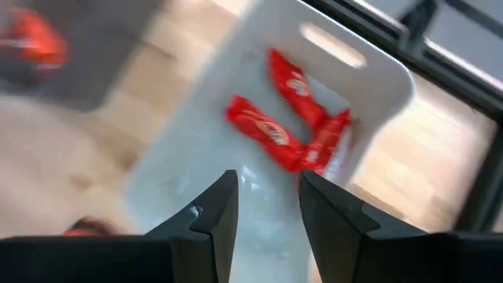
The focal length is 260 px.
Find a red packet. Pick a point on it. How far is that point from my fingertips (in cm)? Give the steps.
Where the fingertips would meet: at (274, 183), depth ~ 10.9 cm
Red packet: at (252, 122), depth ~ 23.4 cm
Ahead = object depth - fingertip depth = 23.4 - 10.9 = 12.5 cm
Right of the fingertips ~ -0.8 cm
Down from the fingertips ~ -3.4 cm
Distance = sqrt(ahead**2 + right**2 + down**2) = sqrt(12.5**2 + (-0.8)**2 + (-3.4)**2) = 13.0 cm
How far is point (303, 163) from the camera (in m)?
0.230
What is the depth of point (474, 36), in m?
0.287
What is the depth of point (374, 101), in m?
0.215
